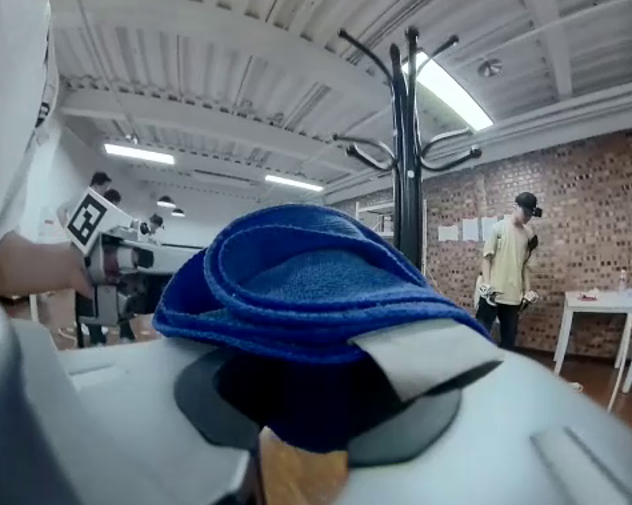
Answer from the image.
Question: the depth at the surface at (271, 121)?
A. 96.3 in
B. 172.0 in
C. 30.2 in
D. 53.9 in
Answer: A.

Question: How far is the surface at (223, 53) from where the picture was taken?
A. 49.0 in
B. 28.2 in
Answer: A.

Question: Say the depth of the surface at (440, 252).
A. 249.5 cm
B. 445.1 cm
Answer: A.

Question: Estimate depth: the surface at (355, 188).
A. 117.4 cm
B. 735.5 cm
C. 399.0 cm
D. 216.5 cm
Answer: C.

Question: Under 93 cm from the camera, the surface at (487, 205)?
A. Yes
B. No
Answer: B.

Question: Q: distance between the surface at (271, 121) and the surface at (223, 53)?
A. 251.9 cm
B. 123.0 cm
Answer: B.

